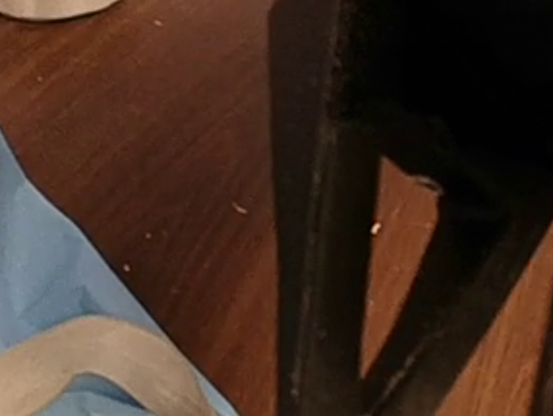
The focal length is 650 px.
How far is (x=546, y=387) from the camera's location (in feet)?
0.187

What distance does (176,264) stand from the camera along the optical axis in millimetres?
292

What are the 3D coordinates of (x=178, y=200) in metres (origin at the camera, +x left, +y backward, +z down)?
(0.049, -0.322, -0.004)

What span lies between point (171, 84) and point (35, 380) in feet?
0.865

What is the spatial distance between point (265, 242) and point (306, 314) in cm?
21.9

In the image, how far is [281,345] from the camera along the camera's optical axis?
3.63 inches

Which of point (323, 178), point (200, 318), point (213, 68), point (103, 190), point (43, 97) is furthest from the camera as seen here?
point (213, 68)

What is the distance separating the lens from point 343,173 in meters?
0.092

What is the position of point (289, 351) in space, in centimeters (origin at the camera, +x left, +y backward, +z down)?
(-0.1, -9.1, 2.0)

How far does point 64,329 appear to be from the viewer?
18.2cm

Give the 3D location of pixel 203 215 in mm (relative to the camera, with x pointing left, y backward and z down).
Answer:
(35, -316, 4)

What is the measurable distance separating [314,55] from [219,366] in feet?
0.600

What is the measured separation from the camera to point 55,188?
1.033 feet

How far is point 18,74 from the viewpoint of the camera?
0.384 m

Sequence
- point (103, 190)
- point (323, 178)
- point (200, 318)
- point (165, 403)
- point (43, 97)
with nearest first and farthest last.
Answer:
point (323, 178) < point (165, 403) < point (200, 318) < point (103, 190) < point (43, 97)

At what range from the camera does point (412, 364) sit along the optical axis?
10.3 cm

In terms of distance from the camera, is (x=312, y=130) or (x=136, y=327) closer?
(x=312, y=130)

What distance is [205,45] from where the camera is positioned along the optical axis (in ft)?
1.437

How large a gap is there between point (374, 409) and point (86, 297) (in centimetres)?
15.3

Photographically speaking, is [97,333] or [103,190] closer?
[97,333]

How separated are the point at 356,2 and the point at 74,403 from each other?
5.22 inches

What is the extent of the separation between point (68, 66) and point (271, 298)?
216 millimetres
